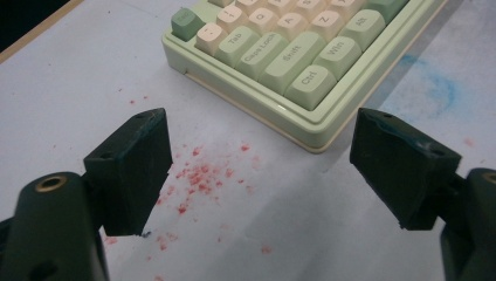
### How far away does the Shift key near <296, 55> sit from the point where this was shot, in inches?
around 5.4 inches

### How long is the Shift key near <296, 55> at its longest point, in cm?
around 4.0 centimetres

